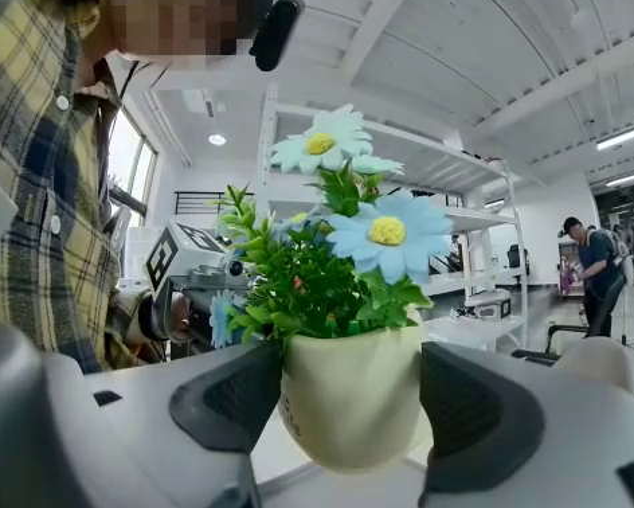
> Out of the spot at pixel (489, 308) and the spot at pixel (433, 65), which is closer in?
the spot at pixel (489, 308)
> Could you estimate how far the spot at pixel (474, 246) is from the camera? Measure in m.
1.35 metres
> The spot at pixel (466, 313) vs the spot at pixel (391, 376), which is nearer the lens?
the spot at pixel (391, 376)
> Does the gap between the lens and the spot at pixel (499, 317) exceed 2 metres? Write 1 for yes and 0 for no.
0
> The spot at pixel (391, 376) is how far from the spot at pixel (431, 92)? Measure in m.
2.94 metres
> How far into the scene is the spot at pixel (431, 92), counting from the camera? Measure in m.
1.79 metres
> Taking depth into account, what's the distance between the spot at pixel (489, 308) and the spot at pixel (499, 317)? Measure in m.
0.10 metres
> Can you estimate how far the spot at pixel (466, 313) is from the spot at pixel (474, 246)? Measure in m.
0.58 metres
